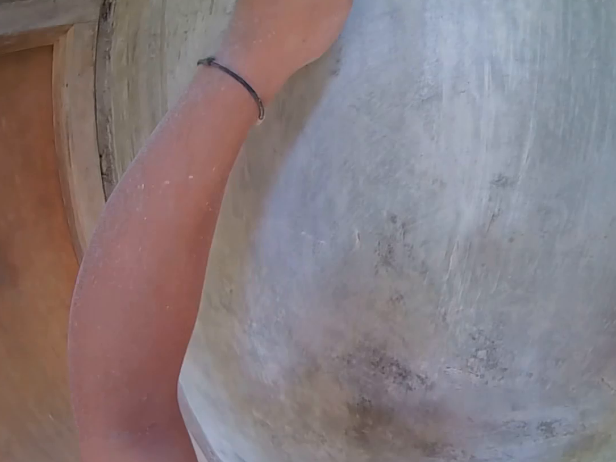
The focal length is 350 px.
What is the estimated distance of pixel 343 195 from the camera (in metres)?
0.253

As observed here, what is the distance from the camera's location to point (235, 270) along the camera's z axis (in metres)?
0.360

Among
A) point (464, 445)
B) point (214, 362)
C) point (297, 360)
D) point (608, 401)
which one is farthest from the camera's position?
point (214, 362)

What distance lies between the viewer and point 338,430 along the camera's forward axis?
0.376 meters

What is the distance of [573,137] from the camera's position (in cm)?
15.0

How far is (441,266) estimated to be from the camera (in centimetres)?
22.9

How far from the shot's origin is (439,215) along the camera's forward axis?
0.216 m

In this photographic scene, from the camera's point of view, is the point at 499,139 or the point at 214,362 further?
the point at 214,362

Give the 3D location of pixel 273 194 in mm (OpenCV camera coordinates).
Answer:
(-29, -30, 292)

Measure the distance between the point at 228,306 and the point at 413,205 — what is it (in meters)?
0.256

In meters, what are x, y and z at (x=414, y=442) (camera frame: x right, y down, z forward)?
(0.102, 0.229, 0.313)

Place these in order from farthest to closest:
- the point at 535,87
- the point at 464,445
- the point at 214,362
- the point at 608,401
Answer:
the point at 214,362, the point at 464,445, the point at 608,401, the point at 535,87

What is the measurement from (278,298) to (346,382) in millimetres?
110

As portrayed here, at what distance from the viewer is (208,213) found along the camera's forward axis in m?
0.175

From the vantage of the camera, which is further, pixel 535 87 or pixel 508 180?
pixel 508 180

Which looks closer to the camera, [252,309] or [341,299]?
[341,299]

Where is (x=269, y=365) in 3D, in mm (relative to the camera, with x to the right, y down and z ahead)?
(-51, 158, 394)

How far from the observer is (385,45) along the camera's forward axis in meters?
0.197

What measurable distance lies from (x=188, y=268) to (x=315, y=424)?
0.327 meters

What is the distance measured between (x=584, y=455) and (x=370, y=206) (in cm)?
31.5

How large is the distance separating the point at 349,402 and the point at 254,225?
0.687ft

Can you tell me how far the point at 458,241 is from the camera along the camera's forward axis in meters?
0.216

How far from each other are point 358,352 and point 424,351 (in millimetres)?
66
